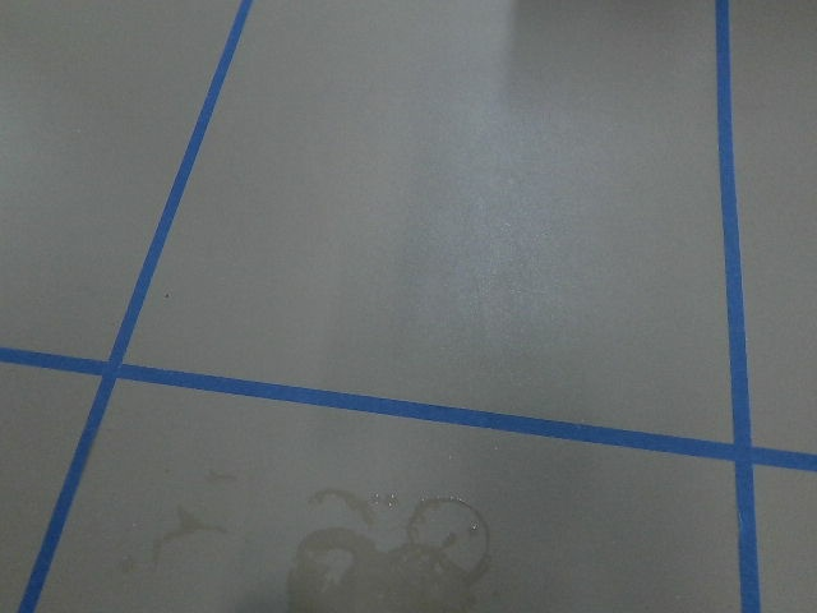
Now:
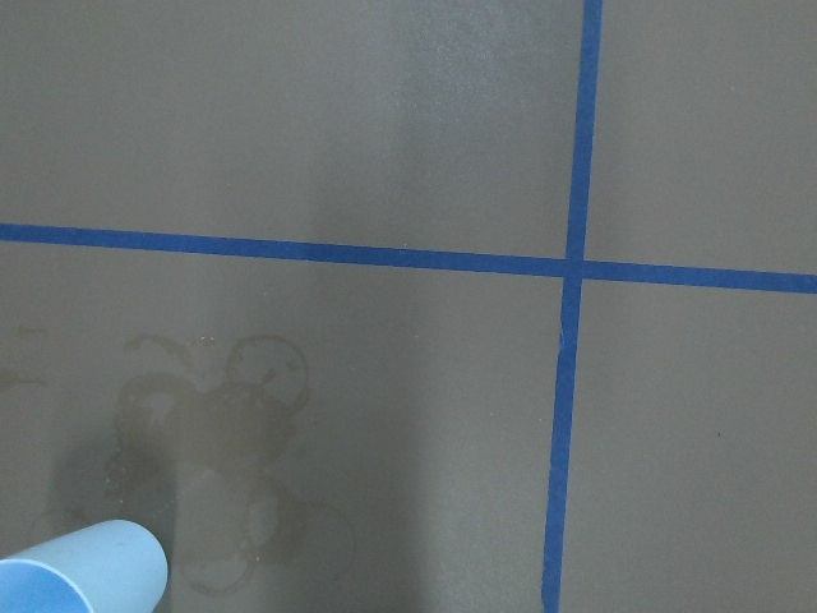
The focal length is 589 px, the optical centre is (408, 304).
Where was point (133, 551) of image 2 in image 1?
out of view
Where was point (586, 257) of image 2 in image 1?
[754, 444]
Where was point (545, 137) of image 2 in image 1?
[703, 336]
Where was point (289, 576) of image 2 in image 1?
out of view
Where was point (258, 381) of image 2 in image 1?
[438, 544]
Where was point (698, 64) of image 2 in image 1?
out of view
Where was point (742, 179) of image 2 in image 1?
out of view
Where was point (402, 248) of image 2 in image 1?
[579, 423]
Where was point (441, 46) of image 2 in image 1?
[606, 259]
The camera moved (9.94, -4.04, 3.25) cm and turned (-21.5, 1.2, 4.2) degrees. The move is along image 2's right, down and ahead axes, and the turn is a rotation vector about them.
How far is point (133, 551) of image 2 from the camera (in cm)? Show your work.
In image 1: out of view, so can't triangulate
Depth ≈ 30.1 cm
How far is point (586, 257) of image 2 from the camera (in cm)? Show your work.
In image 1: (754, 444)
Lens distortion: small
With the camera's turn undone = (754, 444) rotated by (21.5, -1.2, -4.2) degrees = (735, 195)
Shift in x = 735 − 586 = 149 px
Pixels from centre = 735 − 408 = 327 px
Depth = (focal length × move right − pixels from centre × move ahead) ÷ shift = (589 × 9.94 − 327 × 3.25) ÷ 149 = (5854.66 − 1062.75) ÷ 149 = 4791.91 ÷ 149 = 32.2 cm
